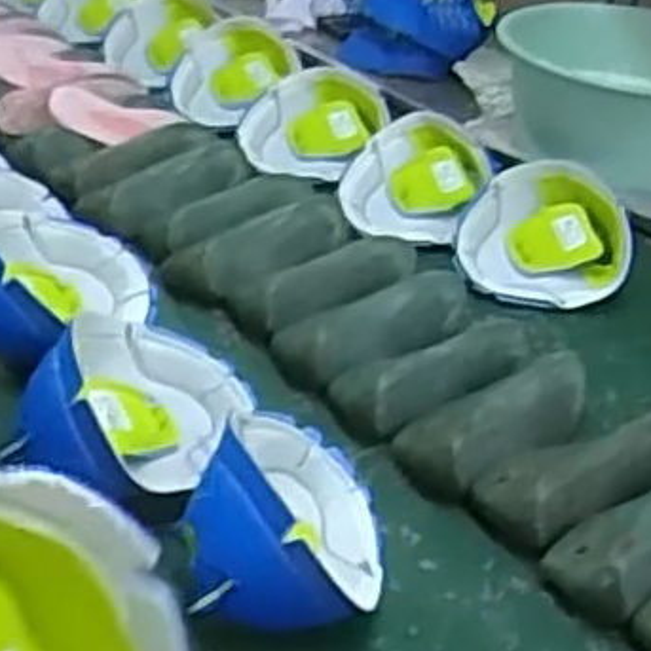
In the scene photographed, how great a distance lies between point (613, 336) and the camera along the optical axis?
3.600 ft

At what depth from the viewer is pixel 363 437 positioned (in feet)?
3.02

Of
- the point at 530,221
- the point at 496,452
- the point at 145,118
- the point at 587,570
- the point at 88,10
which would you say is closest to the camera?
the point at 587,570

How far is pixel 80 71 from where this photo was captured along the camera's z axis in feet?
4.45

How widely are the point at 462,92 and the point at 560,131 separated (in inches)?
8.98

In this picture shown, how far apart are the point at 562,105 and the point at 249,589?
859 mm

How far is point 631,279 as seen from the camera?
1177 mm

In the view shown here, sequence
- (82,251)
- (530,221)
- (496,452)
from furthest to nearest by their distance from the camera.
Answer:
(530,221) → (82,251) → (496,452)

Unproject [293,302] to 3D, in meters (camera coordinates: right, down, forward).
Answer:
(-0.026, -0.019, 1.031)

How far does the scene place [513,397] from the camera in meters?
0.90

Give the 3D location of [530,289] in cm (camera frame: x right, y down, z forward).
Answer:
(18.8, -3.3, 112.9)

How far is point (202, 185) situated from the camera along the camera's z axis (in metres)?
1.18

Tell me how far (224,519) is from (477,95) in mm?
1002

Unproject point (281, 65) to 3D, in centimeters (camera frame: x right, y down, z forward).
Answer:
(-5.3, -31.6, 150.9)

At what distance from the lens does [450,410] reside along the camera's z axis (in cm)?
90.1

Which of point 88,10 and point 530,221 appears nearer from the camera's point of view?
point 530,221

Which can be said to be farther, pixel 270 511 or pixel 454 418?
pixel 454 418

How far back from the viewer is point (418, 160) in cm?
126.0

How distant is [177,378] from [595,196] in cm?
48.2

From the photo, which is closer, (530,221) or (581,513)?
(581,513)

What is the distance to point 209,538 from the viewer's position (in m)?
0.70

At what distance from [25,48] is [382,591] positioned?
900mm

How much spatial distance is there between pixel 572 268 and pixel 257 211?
29.5cm
